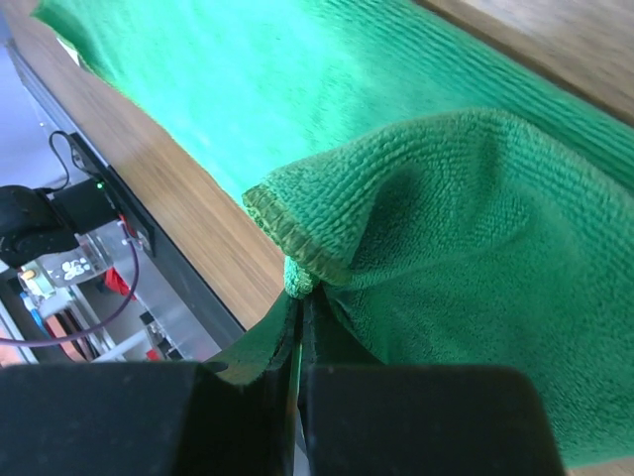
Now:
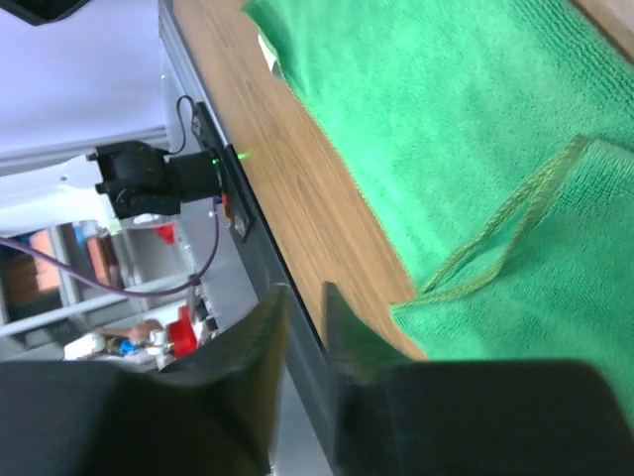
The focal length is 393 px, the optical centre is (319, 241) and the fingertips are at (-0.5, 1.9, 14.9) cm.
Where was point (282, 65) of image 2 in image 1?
[85, 58]
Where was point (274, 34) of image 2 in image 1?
[70, 30]
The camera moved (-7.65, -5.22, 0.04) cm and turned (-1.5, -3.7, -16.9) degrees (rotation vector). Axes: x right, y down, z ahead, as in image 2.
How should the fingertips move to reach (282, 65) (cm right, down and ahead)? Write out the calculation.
Match in image 1: (85, 58)
Lens distortion: small
Corrected for the turn = (85, 58) rotated by (1.5, 3.7, 16.9) degrees = (177, -5)
Parallax in x = 177 - 282 = -105 px
Pixels from centre = 177 - 319 = -142 px
Depth = (focal length × move right - pixels from centre × move ahead) / parallax = (393 × (-7.65) - (-142) × 0.04) / (-105) = (-3006.45 - (-5.68)) / (-105) = -3000.77 / (-105) = 28.6 cm
Right of the camera = (x - centre x) × depth / focal length = (282 - 319) × 28.6 / 393 = -2.7 cm
Down from the camera = (y - centre y) × depth / focal length = (65 - 241) × 28.6 / 393 = -12.8 cm
Offset = (right, down, depth) - fingertips = (-2.7, -12.8, 28.6) - (-0.5, 1.9, 14.9) = (-2.2, -14.7, 13.7) cm
If I closed now, would that point be between the fingertips? no
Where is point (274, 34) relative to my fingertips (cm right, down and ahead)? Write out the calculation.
Match in image 1: (70, 30)
Lens distortion: small
Corrected for the turn = (70, 30) rotated by (1.5, 3.7, 16.9) degrees = (171, -35)
Parallax in x = 171 - 274 = -103 px
Pixels from centre = 171 - 319 = -148 px
Depth = (focal length × move right - pixels from centre × move ahead) / parallax = (393 × (-7.65) - (-148) × 0.04) / (-103) = (-3006.45 - (-5.92)) / (-103) = -3000.53 / (-103) = 29.1 cm
Right of the camera ≈ -3.3 cm
Down from the camera ≈ -15.5 cm
Offset = (right, down, depth) - fingertips = (-3.3, -15.5, 29.1) - (-0.5, 1.9, 14.9) = (-2.8, -17.4, 14.2) cm
If I closed now, would that point be between the fingertips? no
